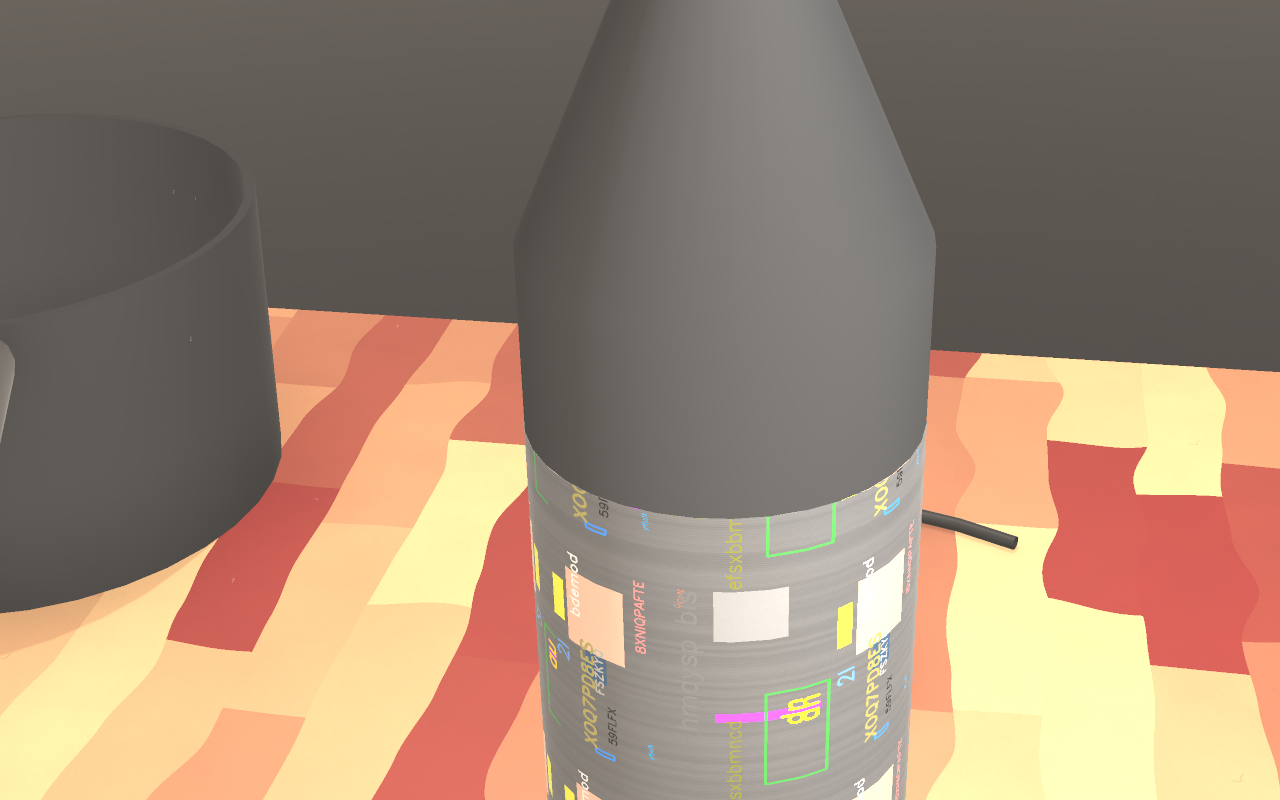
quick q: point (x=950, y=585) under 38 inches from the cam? Yes
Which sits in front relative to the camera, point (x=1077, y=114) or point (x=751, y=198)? Point (x=751, y=198)
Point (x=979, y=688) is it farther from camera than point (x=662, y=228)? Yes
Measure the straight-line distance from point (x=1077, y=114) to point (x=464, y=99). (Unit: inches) 36 inches
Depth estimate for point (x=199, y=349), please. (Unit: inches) 22 inches
